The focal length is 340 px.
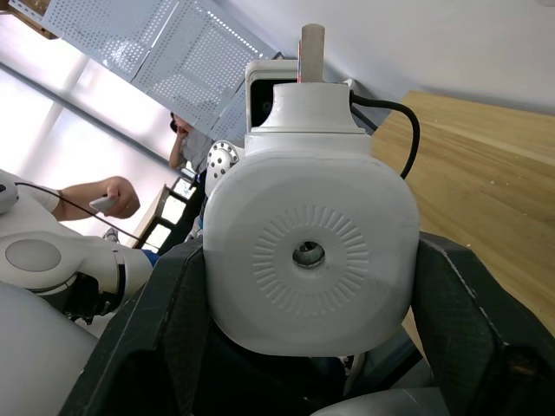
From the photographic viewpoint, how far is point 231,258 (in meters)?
0.085

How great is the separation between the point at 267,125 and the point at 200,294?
4.9cm

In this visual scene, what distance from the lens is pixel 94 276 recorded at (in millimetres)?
324

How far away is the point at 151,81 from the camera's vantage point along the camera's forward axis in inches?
54.95

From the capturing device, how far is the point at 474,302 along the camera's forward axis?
0.205ft

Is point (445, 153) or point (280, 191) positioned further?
point (445, 153)

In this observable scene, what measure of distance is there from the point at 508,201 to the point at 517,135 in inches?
4.21

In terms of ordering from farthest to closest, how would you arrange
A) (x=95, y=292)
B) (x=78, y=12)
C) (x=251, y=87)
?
1. (x=78, y=12)
2. (x=95, y=292)
3. (x=251, y=87)

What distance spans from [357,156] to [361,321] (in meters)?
0.043

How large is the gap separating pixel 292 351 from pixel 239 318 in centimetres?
1.7

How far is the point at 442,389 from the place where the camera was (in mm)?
74

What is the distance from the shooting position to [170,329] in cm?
6.2

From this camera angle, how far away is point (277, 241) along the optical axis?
0.085m

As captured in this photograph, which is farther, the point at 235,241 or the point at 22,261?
the point at 22,261

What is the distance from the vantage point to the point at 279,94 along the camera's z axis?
9.4 cm

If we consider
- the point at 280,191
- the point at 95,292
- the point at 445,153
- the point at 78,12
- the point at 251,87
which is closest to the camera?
the point at 280,191

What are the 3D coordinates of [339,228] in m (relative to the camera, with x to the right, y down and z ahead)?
(0.015, 0.005, 0.084)

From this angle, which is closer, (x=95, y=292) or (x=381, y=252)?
(x=381, y=252)

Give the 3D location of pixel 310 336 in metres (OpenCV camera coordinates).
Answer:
(0.009, 0.035, 0.091)

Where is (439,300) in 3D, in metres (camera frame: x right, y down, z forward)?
(0.036, 0.021, 0.076)

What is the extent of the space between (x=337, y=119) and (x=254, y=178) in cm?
2.9

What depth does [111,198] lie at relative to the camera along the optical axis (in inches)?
33.26
